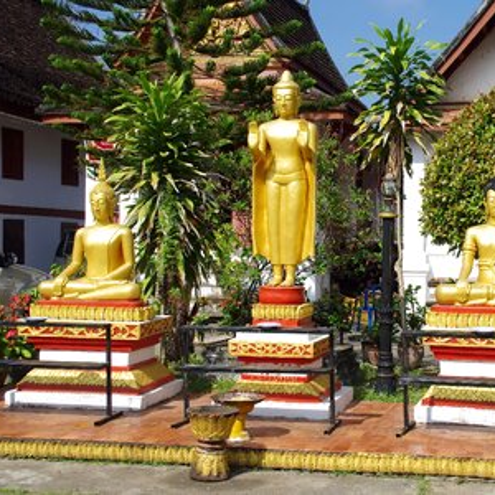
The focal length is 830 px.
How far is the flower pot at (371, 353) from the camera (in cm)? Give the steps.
Endpoints: (370, 341), (371, 364)
Physical size: about 30.3 cm
Size in pixels = sqrt((371 - 370)^2 + (364 - 341)^2) = 23 px
Distance from the camera = focal length * physical size / size in pixels = 830 * 30.3 / 23 = 1093.4 cm
